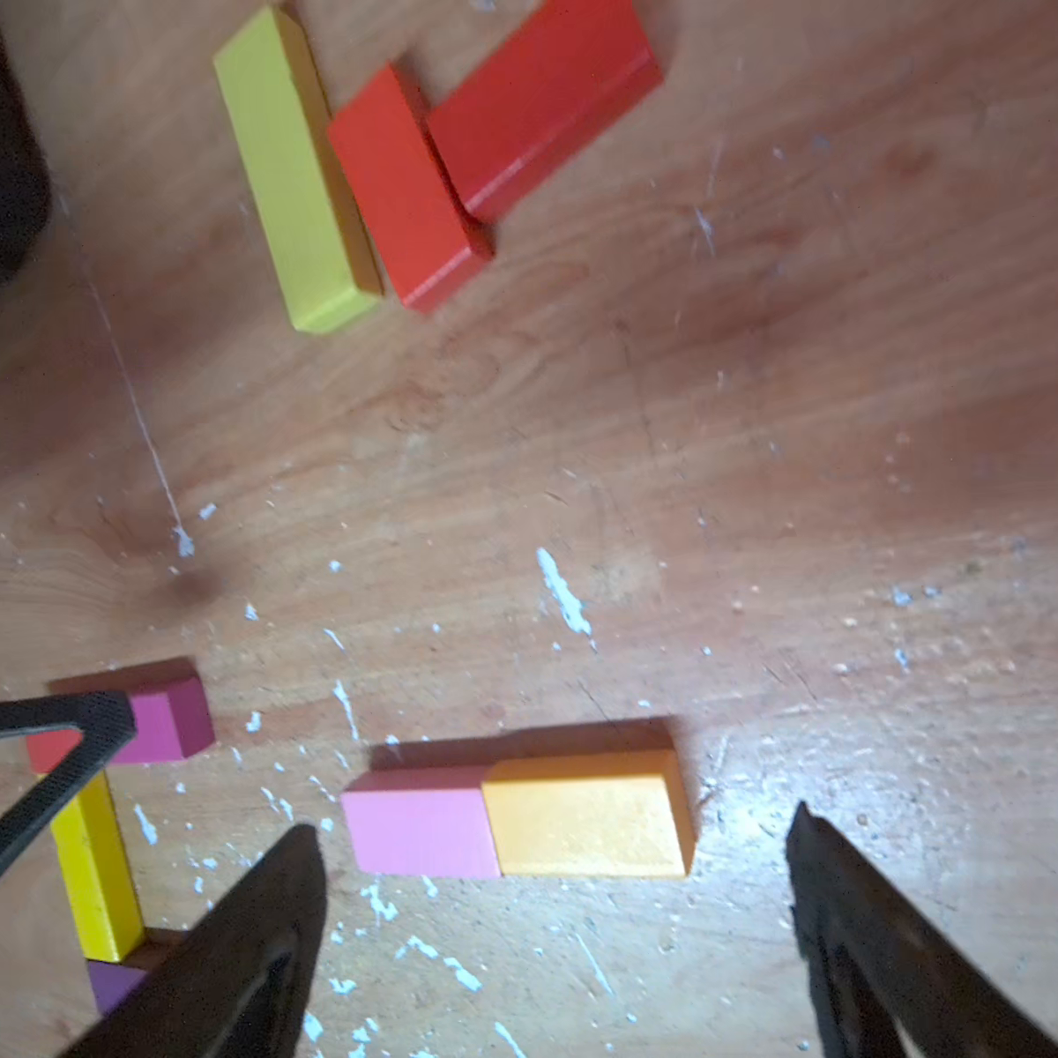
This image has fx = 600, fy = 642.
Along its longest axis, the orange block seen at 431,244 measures 2.5 inches.
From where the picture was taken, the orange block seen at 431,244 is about 7.0 inches away.
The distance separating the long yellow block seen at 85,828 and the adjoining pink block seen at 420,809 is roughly 8.5 inches.
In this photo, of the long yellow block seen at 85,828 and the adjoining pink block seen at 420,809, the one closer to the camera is the adjoining pink block.
